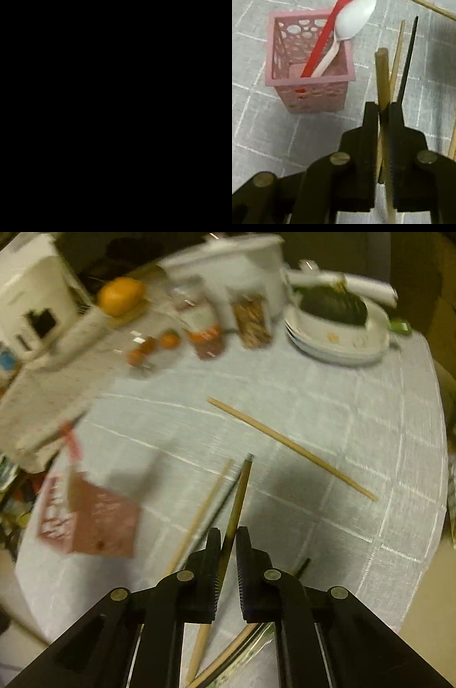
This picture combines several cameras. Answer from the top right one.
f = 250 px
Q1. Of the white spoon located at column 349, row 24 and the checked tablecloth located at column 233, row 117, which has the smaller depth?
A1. The white spoon.

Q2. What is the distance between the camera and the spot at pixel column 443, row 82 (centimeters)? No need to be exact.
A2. 32 centimeters.

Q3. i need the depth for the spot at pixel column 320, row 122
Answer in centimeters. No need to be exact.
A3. 29 centimeters.

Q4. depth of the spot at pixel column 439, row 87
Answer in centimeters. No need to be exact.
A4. 31 centimeters.

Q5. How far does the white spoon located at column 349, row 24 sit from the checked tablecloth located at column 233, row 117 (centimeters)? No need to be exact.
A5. 19 centimeters.

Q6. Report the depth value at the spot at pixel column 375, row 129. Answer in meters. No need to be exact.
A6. 0.10 meters.

